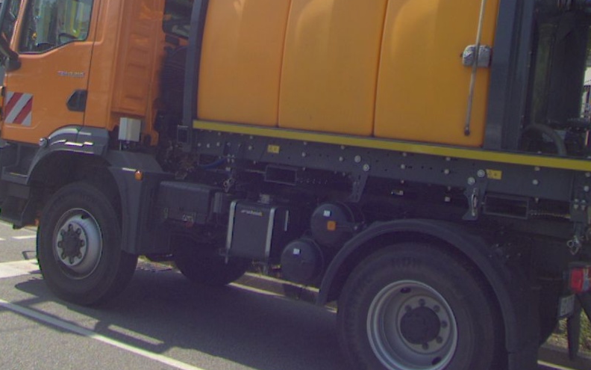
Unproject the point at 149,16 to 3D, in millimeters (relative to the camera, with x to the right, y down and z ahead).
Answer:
(-1306, -1439, 6432)

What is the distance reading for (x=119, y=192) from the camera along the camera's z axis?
6.48 metres

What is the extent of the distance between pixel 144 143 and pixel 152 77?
1.93 feet

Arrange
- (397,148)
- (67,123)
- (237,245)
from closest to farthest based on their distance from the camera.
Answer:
(397,148)
(67,123)
(237,245)

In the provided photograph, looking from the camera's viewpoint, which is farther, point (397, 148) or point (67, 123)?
point (67, 123)

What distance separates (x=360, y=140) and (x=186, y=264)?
12.1ft

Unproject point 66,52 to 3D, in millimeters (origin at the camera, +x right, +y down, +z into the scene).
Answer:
(-2056, -1139, 6420)

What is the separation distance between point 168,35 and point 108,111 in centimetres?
101

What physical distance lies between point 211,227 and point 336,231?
134 cm

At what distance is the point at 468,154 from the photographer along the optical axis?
4.59 meters

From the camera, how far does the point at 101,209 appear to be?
6.09m

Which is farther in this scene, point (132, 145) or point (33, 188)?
point (33, 188)

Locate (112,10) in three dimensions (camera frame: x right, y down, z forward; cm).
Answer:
(-158, -144, 615)

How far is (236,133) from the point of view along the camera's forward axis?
5413 mm

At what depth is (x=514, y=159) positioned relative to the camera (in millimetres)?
4463

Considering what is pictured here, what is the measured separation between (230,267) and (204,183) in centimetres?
184

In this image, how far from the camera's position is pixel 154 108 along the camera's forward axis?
667cm

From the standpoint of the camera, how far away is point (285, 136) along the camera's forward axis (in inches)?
206

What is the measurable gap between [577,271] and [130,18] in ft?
13.1

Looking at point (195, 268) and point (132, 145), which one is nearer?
point (132, 145)

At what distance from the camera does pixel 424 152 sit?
473cm

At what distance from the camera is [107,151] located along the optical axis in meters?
6.06

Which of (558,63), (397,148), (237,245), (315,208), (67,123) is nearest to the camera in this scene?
(397,148)
